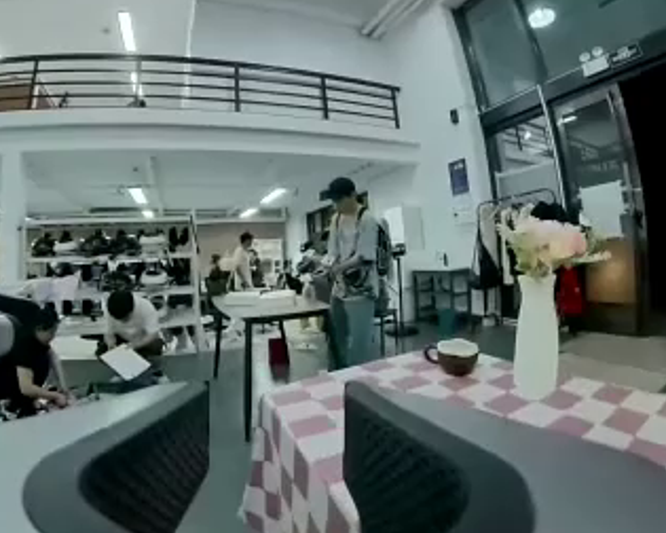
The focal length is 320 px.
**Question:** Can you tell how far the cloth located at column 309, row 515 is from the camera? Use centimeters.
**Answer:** 42.2 cm

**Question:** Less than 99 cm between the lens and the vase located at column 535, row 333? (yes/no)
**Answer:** yes

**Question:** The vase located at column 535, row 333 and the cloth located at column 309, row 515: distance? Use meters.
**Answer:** 0.520 m

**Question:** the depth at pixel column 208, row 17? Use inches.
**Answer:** 127.6 in

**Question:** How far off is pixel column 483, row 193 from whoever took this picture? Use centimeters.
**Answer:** 367.8 cm

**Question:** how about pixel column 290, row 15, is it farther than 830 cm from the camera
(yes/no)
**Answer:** no

